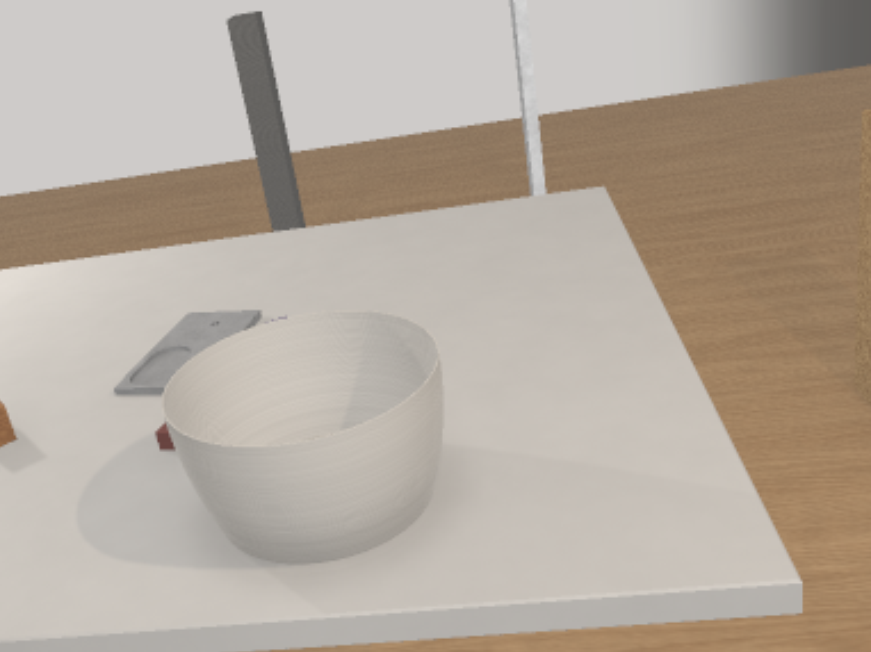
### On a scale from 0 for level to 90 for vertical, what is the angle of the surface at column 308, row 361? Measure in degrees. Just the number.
83

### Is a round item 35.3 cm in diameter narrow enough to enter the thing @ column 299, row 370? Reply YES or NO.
NO.

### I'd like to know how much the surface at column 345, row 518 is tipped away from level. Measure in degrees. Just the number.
78

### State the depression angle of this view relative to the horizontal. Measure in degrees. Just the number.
25

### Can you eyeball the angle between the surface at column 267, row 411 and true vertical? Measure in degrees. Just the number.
13

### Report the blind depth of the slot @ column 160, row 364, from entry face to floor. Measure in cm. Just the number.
0.6

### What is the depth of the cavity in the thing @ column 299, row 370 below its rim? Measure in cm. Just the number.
11.9

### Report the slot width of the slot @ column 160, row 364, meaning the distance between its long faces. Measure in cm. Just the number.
5.1

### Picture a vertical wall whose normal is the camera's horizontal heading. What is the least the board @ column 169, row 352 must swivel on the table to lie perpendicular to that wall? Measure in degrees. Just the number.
15

